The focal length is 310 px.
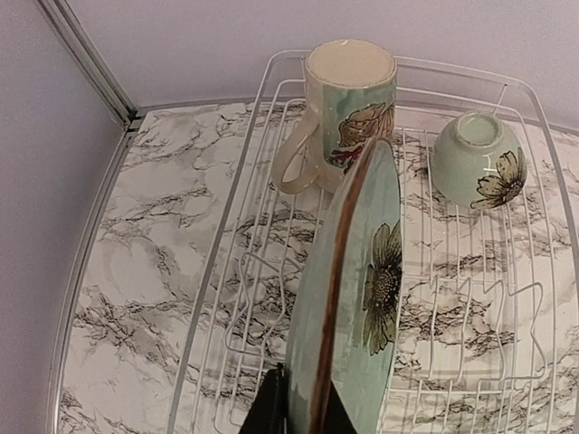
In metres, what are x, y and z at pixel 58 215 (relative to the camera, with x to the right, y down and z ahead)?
(-0.365, -0.011, 0.374)

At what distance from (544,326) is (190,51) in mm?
591

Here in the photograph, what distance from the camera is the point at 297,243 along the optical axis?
0.34m

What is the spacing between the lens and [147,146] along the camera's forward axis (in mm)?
431

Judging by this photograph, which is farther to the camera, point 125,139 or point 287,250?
point 125,139

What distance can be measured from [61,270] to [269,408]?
466mm

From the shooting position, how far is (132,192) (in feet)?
1.31

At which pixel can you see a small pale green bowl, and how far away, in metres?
[475,162], 0.261 metres

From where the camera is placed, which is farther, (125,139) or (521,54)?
(125,139)

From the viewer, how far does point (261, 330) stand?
0.987 ft

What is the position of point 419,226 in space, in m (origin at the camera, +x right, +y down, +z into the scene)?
(0.140, 0.004, 0.327)

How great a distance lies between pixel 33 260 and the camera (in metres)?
0.33

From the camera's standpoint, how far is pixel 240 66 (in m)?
0.41

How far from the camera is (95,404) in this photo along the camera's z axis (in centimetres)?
27.7

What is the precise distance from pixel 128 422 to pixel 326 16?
21.35 inches

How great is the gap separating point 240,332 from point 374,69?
0.28 m

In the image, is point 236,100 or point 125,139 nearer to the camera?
point 236,100

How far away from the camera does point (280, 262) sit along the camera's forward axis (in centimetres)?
32.9

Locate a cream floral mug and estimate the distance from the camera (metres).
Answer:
(348, 99), 0.213 metres
